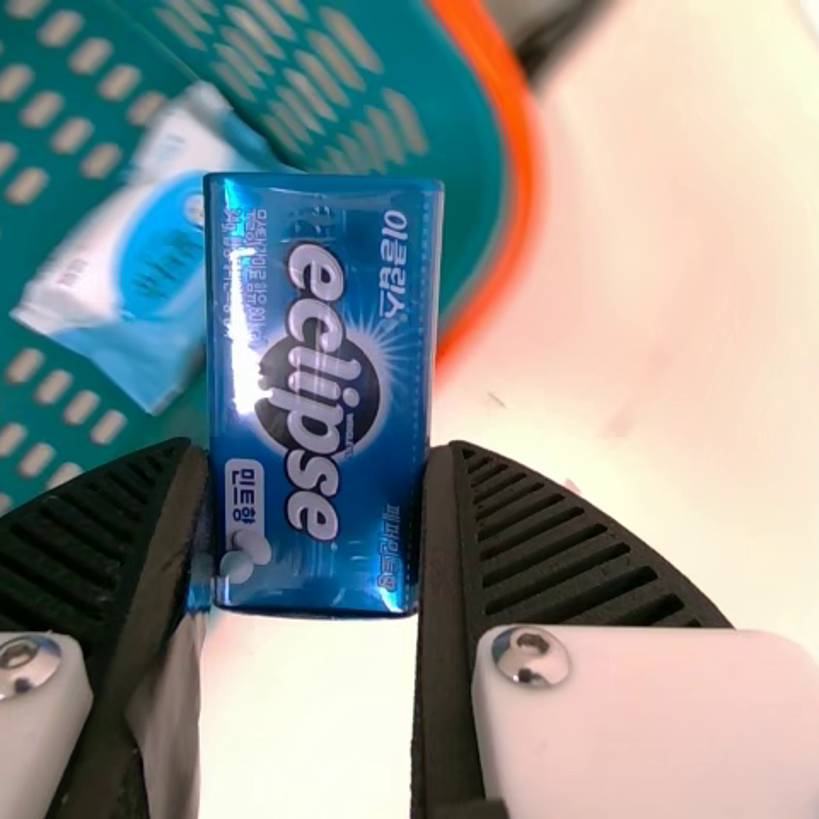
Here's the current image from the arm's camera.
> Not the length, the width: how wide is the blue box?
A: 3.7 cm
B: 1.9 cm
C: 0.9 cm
A
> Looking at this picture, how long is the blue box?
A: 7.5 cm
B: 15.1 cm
A
